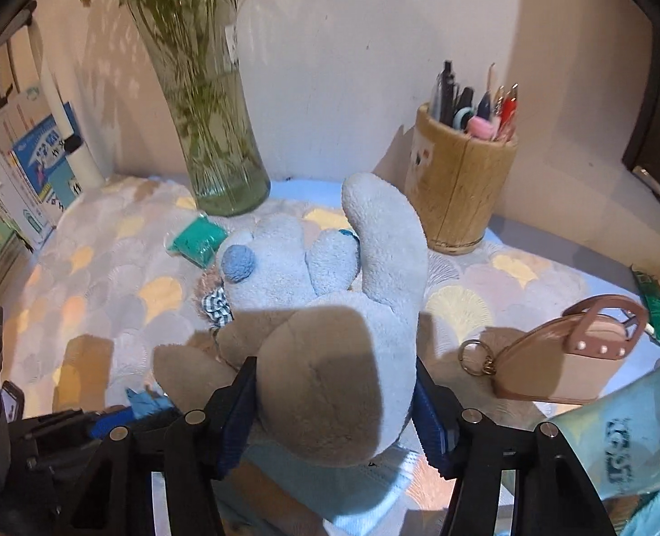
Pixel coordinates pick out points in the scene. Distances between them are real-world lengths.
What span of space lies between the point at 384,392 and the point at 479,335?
14.1 cm

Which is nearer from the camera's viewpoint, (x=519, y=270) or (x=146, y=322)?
(x=146, y=322)

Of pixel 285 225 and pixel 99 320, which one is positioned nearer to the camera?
pixel 285 225

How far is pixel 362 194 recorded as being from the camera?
103mm

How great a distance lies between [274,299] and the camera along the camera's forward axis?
110mm

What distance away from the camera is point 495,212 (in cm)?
29.4

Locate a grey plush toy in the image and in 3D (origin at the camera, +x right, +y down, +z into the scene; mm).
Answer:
(322, 331), at (-3, 22, 96)

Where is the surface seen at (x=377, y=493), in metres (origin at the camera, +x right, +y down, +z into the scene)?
(0.026, 0.122, 0.113)

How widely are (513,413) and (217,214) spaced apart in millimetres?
342

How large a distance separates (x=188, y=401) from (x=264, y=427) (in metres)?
0.037

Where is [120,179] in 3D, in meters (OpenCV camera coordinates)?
(-0.365, -0.164, 0.369)

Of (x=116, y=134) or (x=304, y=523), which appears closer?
(x=304, y=523)

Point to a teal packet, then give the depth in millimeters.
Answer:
[198,241], 233 millimeters

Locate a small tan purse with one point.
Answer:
[566,358]

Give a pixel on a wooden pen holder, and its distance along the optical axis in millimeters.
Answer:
(462, 187), 193 millimeters

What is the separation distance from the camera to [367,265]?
105mm

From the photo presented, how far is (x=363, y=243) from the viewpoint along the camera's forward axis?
106mm

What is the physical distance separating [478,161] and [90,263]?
0.429 metres

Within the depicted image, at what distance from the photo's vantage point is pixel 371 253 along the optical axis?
0.103m

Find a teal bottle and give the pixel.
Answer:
[620,458]

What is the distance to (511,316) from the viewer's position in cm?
19.7

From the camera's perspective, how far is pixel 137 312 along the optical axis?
0.214 m
